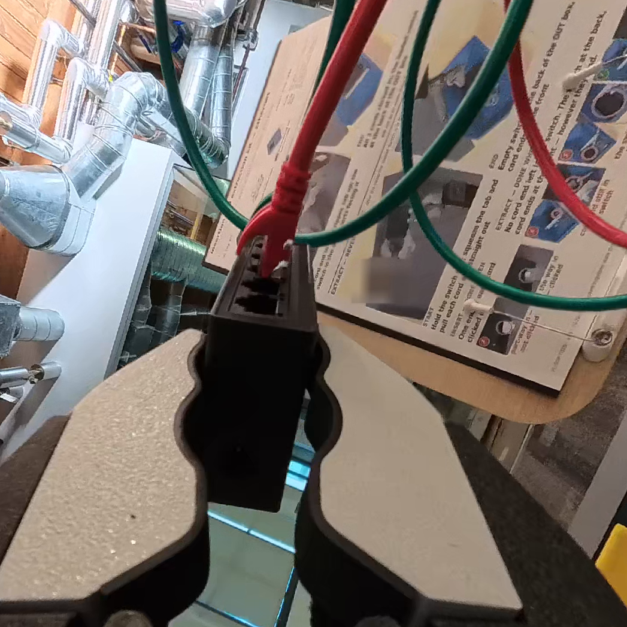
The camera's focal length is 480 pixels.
Between the spot at pixel [67, 571] and the black switch at [260, 387], the one closer to the camera is the spot at pixel [67, 571].
Between the spot at pixel [176, 41] and the spot at pixel [481, 295], the one closer to the camera is the spot at pixel [481, 295].
The distance between the lens and the spot at pixel [17, 470] is 7.3cm.
The camera depth at the spot at pixel [441, 603] is 6.1cm.
The spot at pixel [560, 557] appears at a camera distance of 7.0cm.
